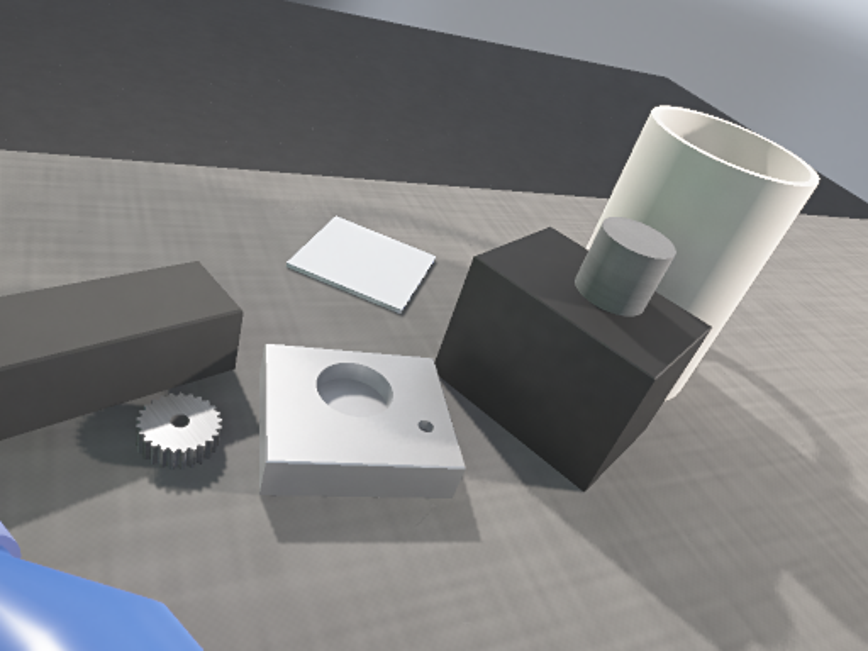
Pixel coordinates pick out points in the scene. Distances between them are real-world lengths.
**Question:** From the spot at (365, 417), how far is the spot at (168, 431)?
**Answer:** 6 cm

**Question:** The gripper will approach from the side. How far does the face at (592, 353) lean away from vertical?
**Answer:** 0°

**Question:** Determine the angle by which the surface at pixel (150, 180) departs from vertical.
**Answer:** 90°

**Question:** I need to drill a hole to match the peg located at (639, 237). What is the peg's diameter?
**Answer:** 3 cm

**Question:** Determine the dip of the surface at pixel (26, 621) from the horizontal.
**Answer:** 28°

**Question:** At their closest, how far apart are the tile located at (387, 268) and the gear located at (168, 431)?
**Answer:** 10 cm

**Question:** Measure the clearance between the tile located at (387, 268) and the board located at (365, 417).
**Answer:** 5 cm

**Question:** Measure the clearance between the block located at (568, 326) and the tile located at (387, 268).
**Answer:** 3 cm

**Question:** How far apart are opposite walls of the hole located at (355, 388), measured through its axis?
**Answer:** 3 cm

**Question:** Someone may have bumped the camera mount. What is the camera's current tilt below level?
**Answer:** 35°

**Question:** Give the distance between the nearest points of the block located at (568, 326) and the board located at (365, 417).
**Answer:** 1 cm

